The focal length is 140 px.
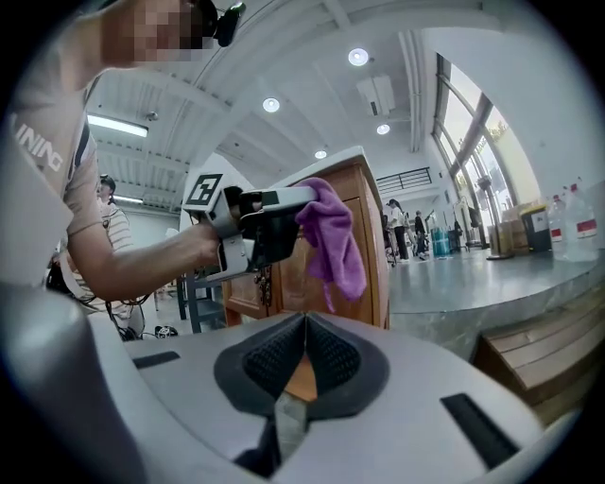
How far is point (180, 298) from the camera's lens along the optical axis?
3.851 ft

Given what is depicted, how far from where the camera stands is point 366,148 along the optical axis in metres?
5.643

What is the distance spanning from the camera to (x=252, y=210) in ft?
0.578

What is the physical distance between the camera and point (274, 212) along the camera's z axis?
0.178m

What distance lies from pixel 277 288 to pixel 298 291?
2.56 inches

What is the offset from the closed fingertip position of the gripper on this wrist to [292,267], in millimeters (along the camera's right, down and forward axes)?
(-25, 10, 234)

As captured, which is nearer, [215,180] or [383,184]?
[215,180]

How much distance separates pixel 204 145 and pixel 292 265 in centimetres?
316.4

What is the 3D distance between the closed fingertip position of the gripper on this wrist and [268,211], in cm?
12.0

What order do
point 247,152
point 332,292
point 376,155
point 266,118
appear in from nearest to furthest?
point 332,292, point 266,118, point 376,155, point 247,152

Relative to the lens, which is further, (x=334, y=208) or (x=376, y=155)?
(x=376, y=155)

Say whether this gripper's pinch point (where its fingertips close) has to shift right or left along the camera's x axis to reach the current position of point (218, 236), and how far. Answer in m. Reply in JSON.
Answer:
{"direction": "left", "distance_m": 0.112}

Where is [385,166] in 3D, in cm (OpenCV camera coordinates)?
(350.8, -333.2, 542.4)

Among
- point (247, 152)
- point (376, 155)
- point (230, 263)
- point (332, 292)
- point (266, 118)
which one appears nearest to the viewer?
point (230, 263)

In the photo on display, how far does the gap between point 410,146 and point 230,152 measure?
8406 mm

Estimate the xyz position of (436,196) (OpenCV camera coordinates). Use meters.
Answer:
(5.119, -1.804, 4.308)

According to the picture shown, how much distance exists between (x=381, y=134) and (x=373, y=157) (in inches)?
42.22

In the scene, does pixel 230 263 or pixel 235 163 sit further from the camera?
pixel 235 163

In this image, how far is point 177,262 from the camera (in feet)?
0.556

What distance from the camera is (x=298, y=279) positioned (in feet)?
1.079

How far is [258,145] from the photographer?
5934 millimetres

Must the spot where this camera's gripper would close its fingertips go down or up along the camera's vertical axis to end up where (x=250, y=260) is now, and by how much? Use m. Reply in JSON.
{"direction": "up", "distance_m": 0.030}

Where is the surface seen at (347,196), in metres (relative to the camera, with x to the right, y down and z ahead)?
(0.083, -0.092, 0.274)

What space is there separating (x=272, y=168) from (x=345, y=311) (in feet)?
30.122

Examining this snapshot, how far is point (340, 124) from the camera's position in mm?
4875

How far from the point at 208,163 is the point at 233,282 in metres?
4.249

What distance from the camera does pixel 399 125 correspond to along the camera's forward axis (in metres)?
4.162
